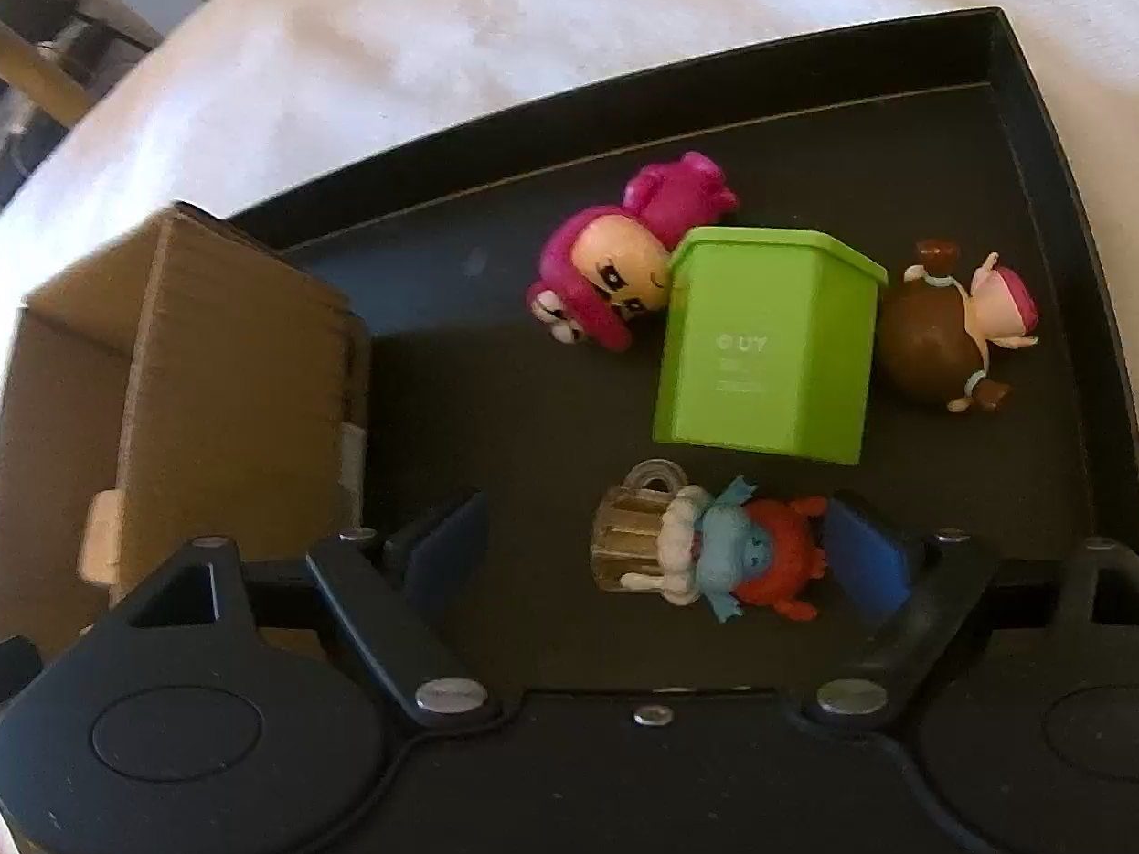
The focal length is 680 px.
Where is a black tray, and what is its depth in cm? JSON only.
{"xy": [890, 134], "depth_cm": 20.1}
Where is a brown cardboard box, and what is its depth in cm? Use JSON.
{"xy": [185, 373], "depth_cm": 15.3}
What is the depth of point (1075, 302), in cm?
15.3
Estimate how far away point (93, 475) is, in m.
0.228
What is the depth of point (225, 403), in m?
0.164
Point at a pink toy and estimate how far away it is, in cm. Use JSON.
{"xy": [606, 266], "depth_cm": 18.3}
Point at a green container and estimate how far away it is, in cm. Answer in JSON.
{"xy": [769, 332], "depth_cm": 14.7}
